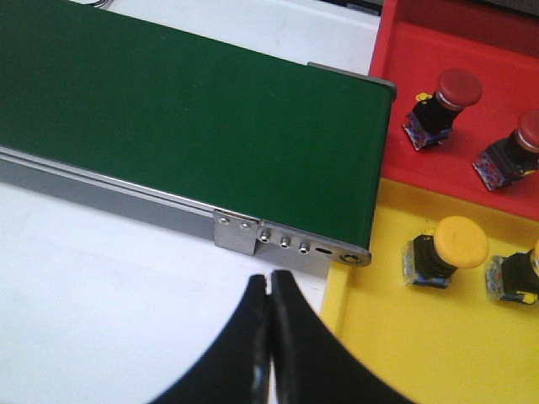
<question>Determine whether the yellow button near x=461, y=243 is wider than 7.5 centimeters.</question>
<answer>No.</answer>
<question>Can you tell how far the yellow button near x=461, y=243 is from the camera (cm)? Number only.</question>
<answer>28.4</answer>
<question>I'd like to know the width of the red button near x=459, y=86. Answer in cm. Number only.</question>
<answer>3.5</answer>
